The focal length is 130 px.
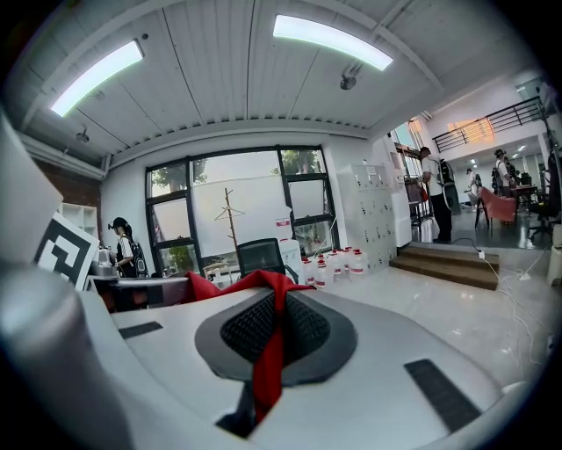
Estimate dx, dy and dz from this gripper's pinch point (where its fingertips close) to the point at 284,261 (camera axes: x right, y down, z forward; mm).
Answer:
(13, 426, 1579)

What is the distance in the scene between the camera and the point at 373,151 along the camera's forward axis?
8.166 feet

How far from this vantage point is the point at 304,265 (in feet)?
6.084

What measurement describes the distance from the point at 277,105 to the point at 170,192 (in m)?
2.321

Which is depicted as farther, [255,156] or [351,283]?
[255,156]

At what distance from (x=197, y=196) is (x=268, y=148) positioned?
1.547 meters

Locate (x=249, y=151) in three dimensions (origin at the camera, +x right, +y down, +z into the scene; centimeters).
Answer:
(-63.4, -133.5, 220.3)

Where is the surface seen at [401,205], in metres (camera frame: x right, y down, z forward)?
(2.245, -0.372, 2.042)

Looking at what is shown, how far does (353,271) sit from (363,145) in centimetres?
262.2

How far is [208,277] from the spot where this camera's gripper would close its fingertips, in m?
2.008

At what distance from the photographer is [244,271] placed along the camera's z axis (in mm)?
1341

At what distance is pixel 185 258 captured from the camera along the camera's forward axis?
197.7 centimetres

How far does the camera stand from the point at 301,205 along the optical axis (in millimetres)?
2423

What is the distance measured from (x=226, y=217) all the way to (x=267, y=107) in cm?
179.5

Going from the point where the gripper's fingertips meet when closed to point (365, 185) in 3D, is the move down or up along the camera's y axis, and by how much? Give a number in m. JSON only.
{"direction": "up", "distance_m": 0.678}

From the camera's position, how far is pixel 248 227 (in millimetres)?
2162

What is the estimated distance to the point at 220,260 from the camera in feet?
6.758

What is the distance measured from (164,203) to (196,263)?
1.241 metres

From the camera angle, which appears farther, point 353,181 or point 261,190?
point 261,190

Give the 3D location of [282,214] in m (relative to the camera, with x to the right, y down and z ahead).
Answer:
(-0.030, -0.131, 1.771)

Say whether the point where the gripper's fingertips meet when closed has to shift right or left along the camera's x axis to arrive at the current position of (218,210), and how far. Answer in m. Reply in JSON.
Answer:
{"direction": "left", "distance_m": 1.104}

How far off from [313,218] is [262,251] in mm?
1320

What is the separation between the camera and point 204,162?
2040 millimetres

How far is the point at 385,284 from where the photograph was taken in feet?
4.996

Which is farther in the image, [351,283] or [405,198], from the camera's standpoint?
[405,198]
